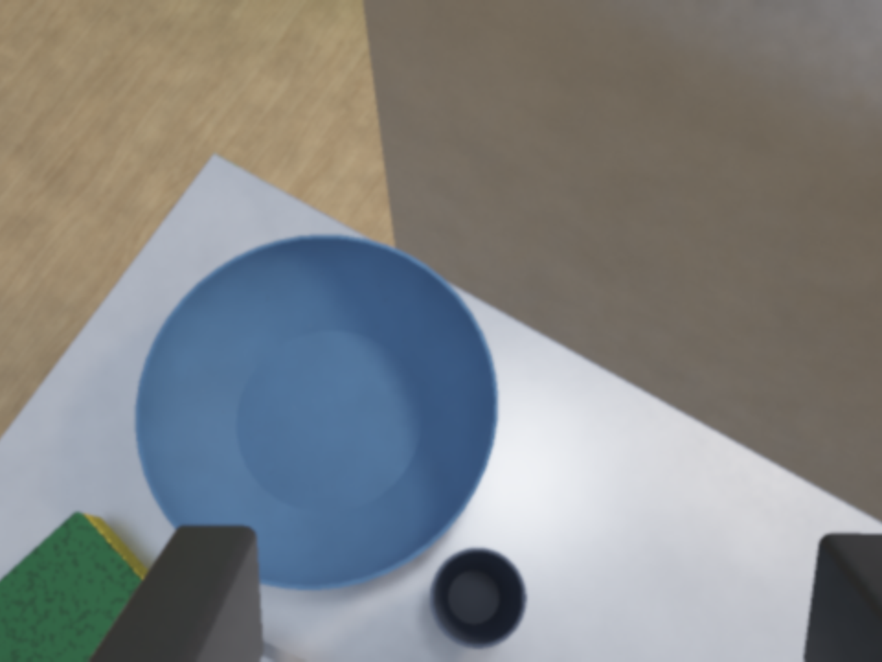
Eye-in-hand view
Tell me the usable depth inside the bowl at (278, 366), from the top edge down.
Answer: approximately 49mm
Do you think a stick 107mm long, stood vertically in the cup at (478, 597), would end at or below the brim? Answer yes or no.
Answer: no
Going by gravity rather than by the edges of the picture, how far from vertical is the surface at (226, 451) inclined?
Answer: approximately 58 deg
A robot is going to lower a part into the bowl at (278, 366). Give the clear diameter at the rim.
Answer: approximately 194mm
